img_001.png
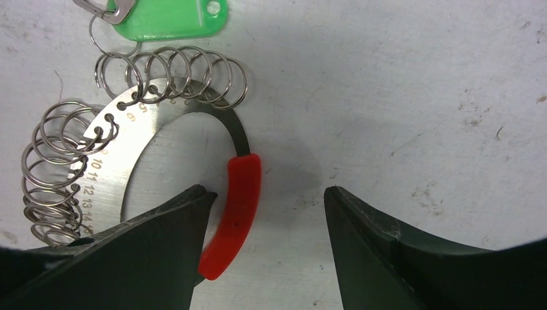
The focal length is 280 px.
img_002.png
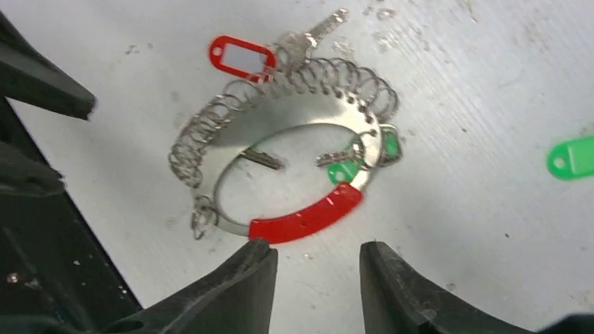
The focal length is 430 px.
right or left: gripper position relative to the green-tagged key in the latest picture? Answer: Left
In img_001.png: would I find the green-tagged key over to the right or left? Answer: Left
